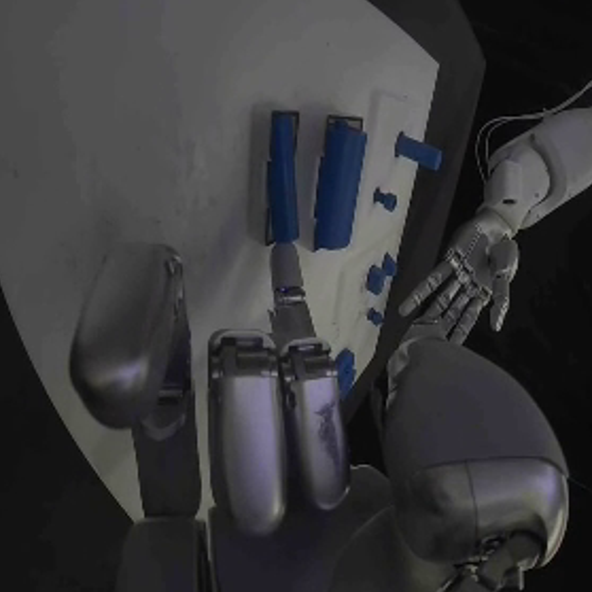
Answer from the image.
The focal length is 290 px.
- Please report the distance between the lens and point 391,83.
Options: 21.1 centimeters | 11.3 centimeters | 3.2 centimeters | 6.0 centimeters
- 21.1 centimeters
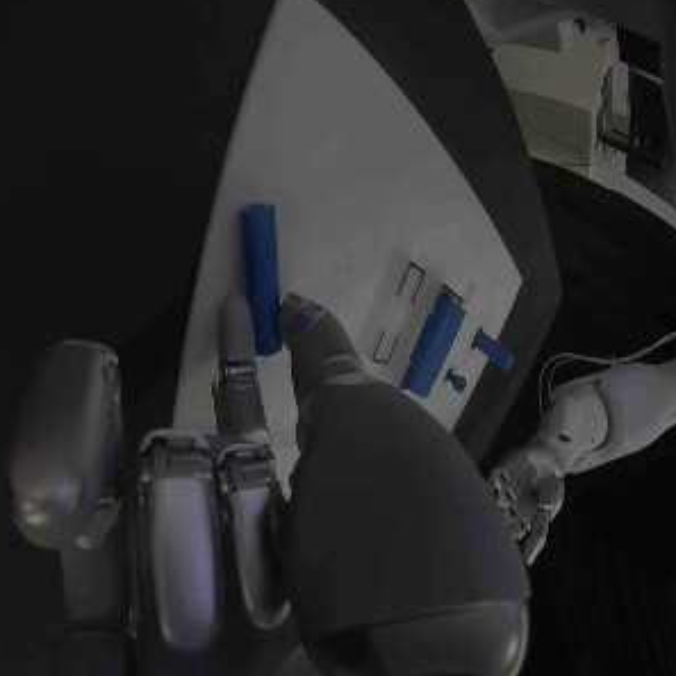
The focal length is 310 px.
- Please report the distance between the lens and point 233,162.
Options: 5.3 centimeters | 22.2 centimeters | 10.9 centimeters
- 10.9 centimeters
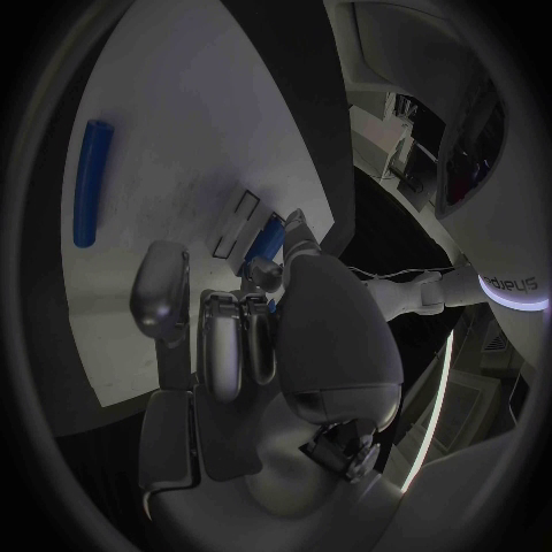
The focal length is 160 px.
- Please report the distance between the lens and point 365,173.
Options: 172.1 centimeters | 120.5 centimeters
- 120.5 centimeters
